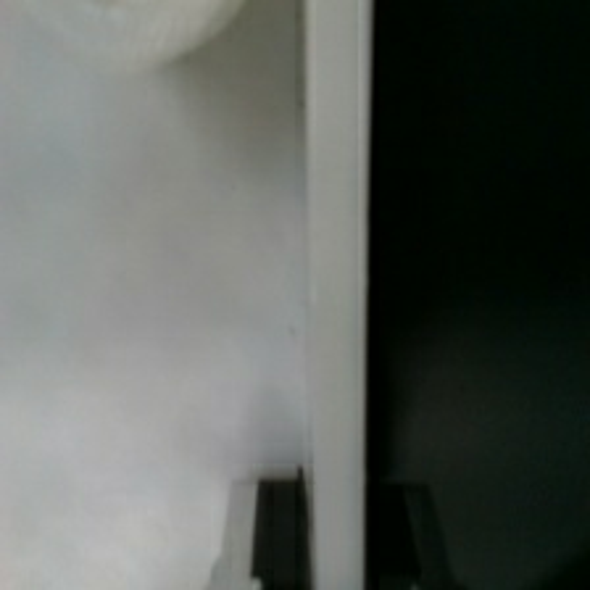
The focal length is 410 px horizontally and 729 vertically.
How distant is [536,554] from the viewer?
10.6 cm

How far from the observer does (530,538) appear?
10.5 centimetres
